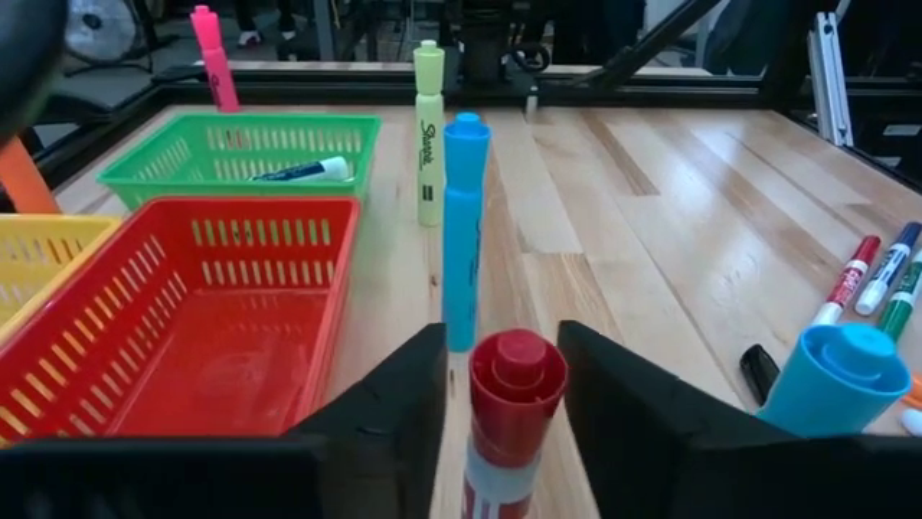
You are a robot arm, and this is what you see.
Can you tell how far the green marker at (895, 317) is from the camera, in millimetres?

approximately 259 millimeters

What depth does the camera see the red marker at (516, 361) at, in millimetres?

approximately 82 millimeters

Tell me if the light-blue marker at (466, 131) would slide into a 35 millimeters opening without touching the sides. Return a boolean.

true

